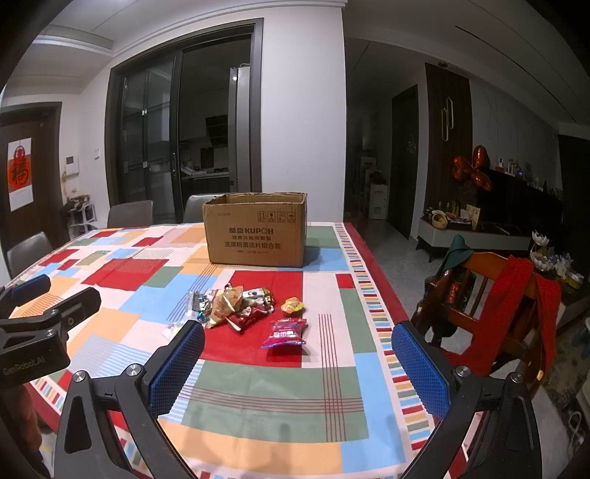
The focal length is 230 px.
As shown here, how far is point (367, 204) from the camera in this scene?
361.6 centimetres

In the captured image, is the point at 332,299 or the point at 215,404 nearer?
the point at 215,404

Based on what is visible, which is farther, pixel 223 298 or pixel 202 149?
pixel 202 149

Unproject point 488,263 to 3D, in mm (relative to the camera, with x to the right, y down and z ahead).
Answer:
(485, 25, 429)

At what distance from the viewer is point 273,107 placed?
1.338 m

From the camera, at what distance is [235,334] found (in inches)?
12.77

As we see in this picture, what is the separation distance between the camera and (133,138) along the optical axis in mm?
1480

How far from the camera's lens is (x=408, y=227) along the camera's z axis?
109.86 inches

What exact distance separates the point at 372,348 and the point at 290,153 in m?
1.455

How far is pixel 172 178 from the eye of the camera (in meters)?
1.623

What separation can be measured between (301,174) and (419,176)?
1.732 metres

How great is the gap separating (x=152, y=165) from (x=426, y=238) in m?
2.838

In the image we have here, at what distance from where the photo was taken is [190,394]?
0.710 ft

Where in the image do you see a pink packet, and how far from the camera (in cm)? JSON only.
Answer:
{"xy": [286, 334], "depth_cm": 29.1}

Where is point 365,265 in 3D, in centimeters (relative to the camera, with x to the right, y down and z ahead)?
(16.4, 2.7, 53.8)

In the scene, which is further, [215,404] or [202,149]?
[202,149]

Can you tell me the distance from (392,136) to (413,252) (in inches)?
80.04

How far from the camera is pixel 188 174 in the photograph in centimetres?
334.6
